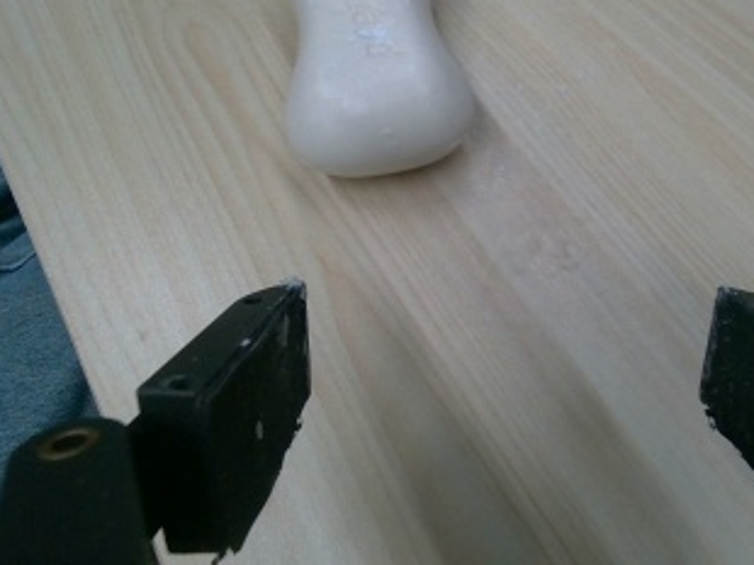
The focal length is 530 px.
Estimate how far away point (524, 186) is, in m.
0.157
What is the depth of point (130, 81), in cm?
17.5
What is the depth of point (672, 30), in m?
0.177
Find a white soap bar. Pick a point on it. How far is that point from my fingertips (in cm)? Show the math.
Where the fingertips would meet: at (495, 303), depth ~ 11.2 cm
White soap bar: at (380, 105), depth ~ 13.5 cm
Forward = object depth - fingertip depth = 13.5 - 11.2 = 2.3 cm
Right of the fingertips ~ -2.7 cm
Down from the fingertips ~ -4.9 cm
Straight-line distance = sqrt(forward**2 + right**2 + down**2) = sqrt(2.3**2 + (-2.7)**2 + (-4.9)**2) = 6.0 cm
